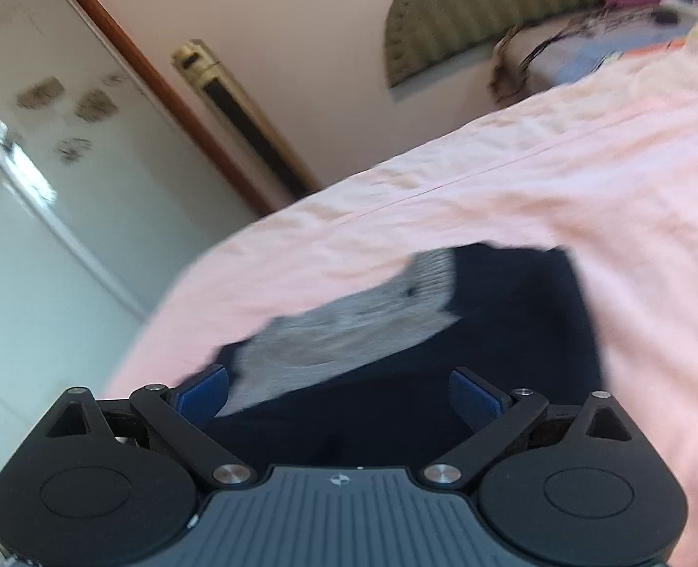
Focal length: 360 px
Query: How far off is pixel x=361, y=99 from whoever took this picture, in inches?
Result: Pixel x=361, y=99 sits about 45.0 inches away.
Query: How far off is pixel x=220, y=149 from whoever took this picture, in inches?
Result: Pixel x=220, y=149 sits about 54.3 inches away.
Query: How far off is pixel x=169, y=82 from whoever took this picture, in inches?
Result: Pixel x=169, y=82 sits about 46.7 inches away.
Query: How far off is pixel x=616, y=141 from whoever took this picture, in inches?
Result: Pixel x=616, y=141 sits about 9.0 inches away.
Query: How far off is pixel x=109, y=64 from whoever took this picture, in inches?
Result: Pixel x=109, y=64 sits about 39.6 inches away.
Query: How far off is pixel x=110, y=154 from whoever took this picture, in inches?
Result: Pixel x=110, y=154 sits about 38.4 inches away.
